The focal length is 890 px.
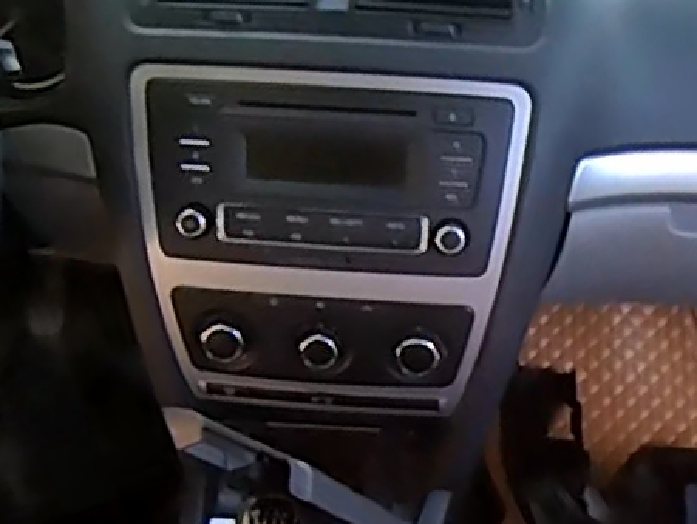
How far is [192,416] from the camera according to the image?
504 mm

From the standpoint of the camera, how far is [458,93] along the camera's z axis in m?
0.611

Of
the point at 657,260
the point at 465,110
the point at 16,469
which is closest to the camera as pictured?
the point at 465,110

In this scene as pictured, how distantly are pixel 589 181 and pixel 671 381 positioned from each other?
636 mm

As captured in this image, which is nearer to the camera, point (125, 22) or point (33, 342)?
point (125, 22)

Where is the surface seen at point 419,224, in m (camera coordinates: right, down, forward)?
(0.050, -0.026, 0.628)

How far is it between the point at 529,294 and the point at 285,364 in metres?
0.191

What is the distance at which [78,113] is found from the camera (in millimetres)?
669

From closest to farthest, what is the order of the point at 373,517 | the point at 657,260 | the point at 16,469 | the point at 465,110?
the point at 373,517 < the point at 465,110 < the point at 657,260 < the point at 16,469

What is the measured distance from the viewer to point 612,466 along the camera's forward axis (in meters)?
1.154

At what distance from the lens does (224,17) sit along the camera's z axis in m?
0.627

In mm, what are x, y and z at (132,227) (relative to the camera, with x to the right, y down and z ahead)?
(-157, -24, 666)

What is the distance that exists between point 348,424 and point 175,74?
0.291 metres

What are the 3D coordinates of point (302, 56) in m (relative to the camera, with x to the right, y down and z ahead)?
(-0.031, -0.139, 0.617)

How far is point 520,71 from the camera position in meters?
0.611

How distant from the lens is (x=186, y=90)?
63.5 cm

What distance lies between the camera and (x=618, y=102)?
0.628 m

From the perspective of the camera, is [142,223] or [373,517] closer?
[373,517]

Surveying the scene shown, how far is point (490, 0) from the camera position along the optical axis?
2.006ft

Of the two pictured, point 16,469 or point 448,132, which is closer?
point 448,132

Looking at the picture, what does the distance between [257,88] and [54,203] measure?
0.214 metres

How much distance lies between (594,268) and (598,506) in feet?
1.472
